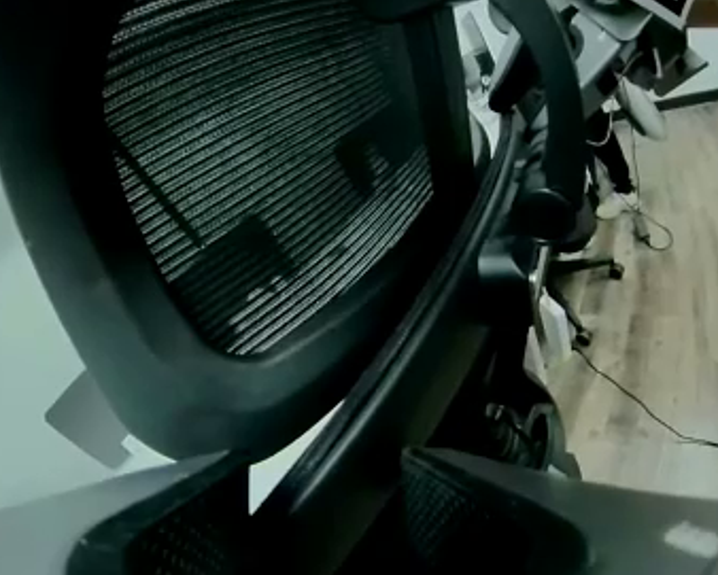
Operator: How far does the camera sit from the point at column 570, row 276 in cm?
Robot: 133.1
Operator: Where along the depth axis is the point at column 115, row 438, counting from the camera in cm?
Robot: 61.4
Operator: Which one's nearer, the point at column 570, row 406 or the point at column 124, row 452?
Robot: point at column 124, row 452
